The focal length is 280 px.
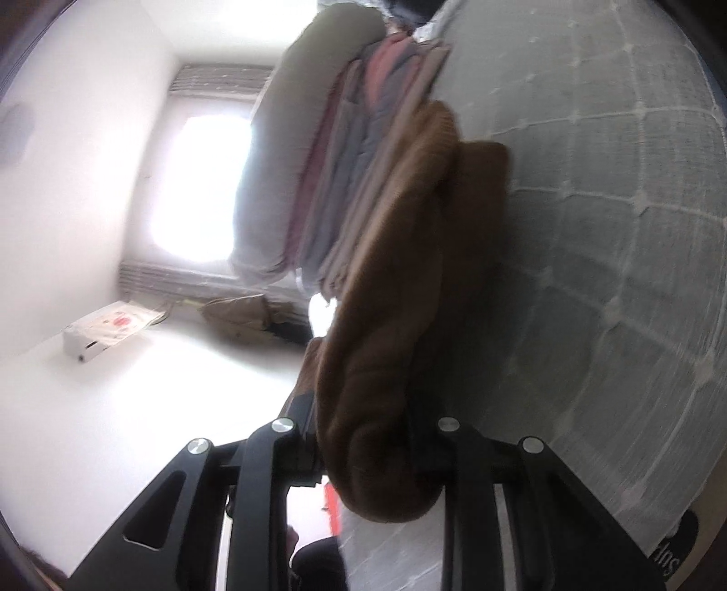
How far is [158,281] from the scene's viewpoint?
2.226 metres

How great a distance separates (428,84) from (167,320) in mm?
2733

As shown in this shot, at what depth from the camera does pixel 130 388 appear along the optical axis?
1287 millimetres

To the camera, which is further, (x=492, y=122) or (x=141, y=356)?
(x=141, y=356)

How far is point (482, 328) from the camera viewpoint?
225 millimetres

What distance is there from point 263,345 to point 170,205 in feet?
5.570

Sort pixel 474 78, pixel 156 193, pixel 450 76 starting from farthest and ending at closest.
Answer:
pixel 156 193, pixel 450 76, pixel 474 78

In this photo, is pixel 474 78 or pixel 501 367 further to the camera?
pixel 474 78

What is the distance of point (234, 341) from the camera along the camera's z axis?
7.548 feet

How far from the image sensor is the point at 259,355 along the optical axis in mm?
2266

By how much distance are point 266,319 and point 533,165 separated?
7.593 ft

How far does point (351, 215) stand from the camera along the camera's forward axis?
82.1cm

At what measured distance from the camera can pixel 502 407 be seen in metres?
0.177

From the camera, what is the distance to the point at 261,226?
2.723 feet

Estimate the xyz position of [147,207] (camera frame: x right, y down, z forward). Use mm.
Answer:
(-2197, -1001, 2098)

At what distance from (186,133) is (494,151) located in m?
3.163

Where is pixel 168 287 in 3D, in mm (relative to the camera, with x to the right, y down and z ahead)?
(-1902, -169, 2258)
